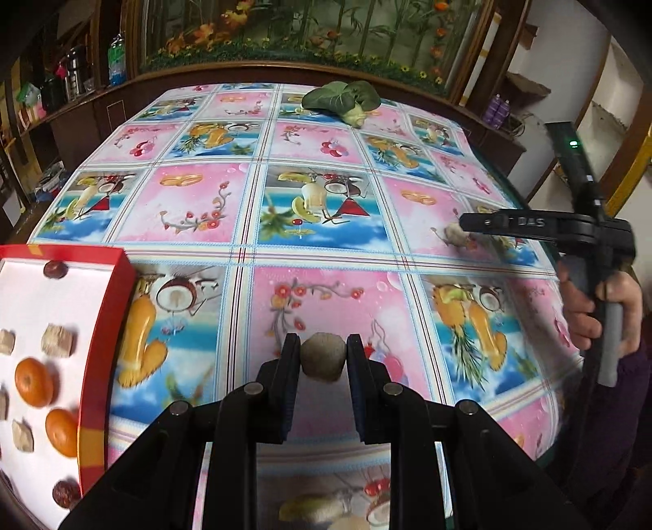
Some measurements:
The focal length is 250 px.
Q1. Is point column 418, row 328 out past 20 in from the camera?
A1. nope

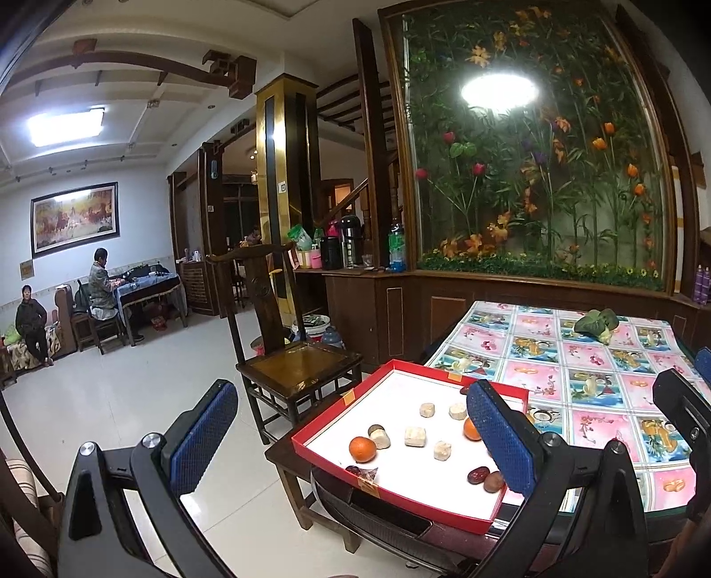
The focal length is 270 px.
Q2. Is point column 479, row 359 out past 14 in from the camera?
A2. yep

